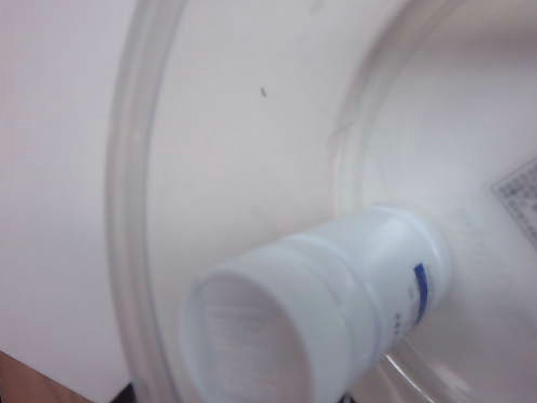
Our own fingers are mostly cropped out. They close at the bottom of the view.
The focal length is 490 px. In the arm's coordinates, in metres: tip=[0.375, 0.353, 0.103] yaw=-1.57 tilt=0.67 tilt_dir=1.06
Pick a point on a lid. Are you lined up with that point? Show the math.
Lid: at (433, 78)
Where the gripper would land if it went straight down: (237, 386)
Gap right in the picture: about 0.015 m
Gap up in the picture: about 0.059 m
Picture right, in the arm's axes = (cos(yaw), sin(yaw)) = (cos(-1.57), sin(-1.57)) = (0.001, -1.000)
Picture up, in the arm's axes = (-sin(yaw), cos(yaw)) = (1.000, 0.001)
Move = gap right * picture right + gap up * picture up = 0.015 * (0.001, -1.000) + 0.059 * (1.000, 0.001) = (0.059, -0.015) m
Target = tip + move = (0.375, 0.353) + (0.059, -0.015) = (0.434, 0.338) m
Distance to move = sqrt(0.059^2 + (-0.015)^2) = 0.061 m
Lined up (within 0.02 m)? 0.061 >= 0.02, so no
